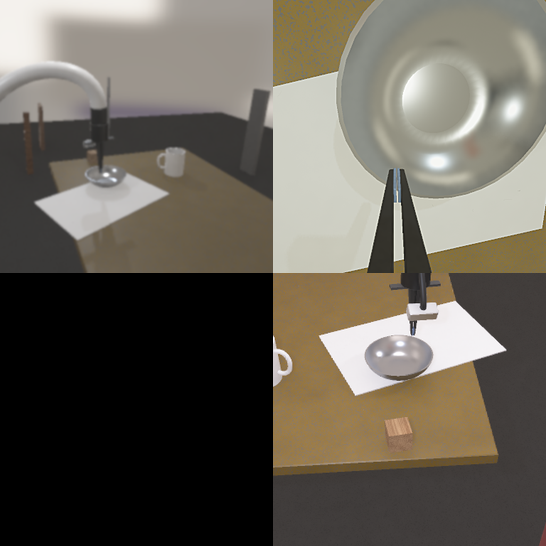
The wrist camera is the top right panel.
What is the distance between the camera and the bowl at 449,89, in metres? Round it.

0.15 meters.

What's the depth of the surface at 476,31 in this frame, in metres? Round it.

0.12 meters.

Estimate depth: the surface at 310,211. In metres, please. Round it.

0.18 meters.

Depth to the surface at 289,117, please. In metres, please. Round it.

0.14 meters.

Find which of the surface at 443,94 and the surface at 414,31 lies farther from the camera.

The surface at 443,94.

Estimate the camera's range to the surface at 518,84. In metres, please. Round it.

0.14 meters.

